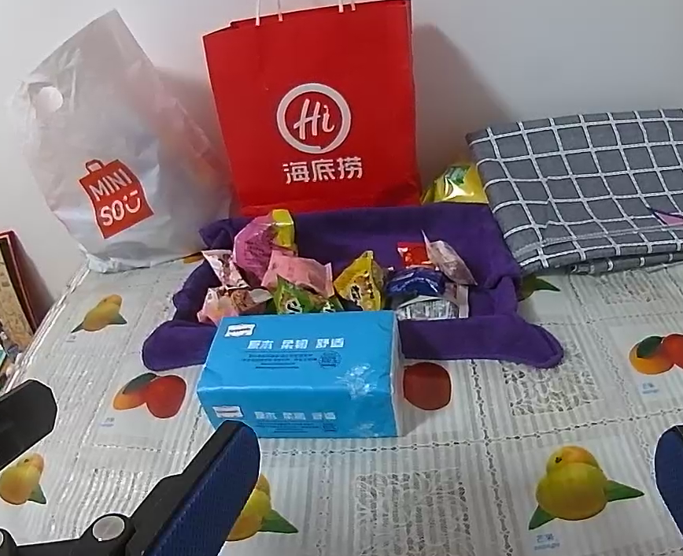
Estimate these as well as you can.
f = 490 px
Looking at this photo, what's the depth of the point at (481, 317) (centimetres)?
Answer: Roughly 39.3 cm from the viewpoint.
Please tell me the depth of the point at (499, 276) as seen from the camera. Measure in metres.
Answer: The camera is 0.443 m from the point at (499, 276).
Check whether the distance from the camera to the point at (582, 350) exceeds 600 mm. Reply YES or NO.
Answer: NO
